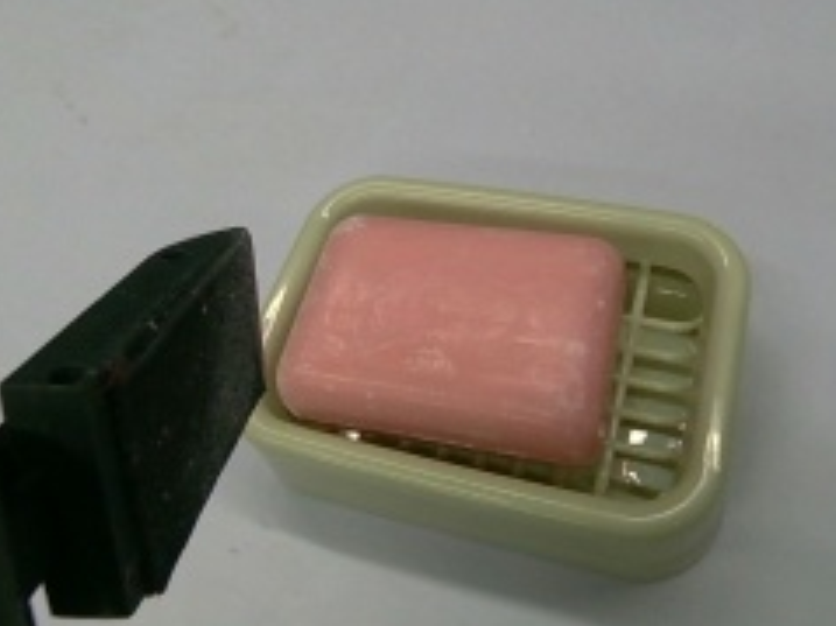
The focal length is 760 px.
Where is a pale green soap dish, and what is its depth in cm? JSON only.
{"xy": [620, 515], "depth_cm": 15.8}
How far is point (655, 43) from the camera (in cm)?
28.2
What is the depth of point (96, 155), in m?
0.297
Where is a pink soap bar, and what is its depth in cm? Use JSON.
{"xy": [449, 347], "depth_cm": 17.1}
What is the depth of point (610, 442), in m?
0.180
